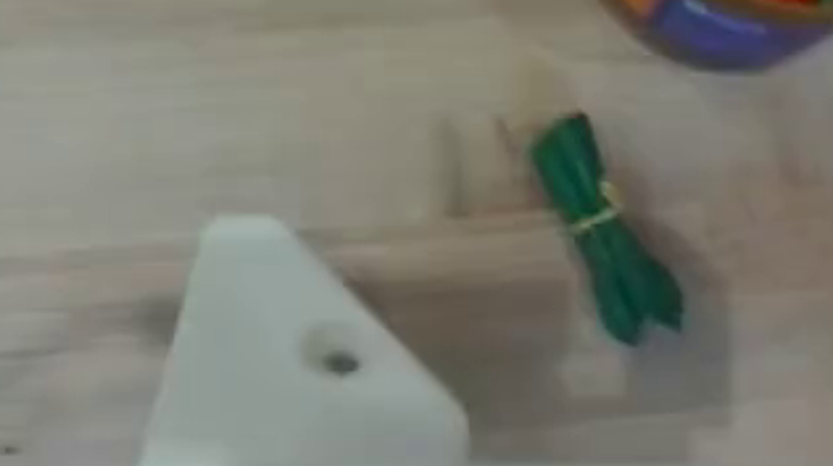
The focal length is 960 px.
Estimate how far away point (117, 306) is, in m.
0.391
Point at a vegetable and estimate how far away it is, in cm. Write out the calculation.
Position in the image: (604, 222)
Edges: (549, 125), (650, 328)
Size in pixels = sqrt((650 - 549)^2 + (328 - 125)^2) = 227 px
Real size: about 9.9 cm
Distance = focal length * real size / size in pixels = 960 * 9.9 / 227 = 41.9 cm
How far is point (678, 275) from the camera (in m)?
0.425
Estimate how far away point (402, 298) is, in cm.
40.6
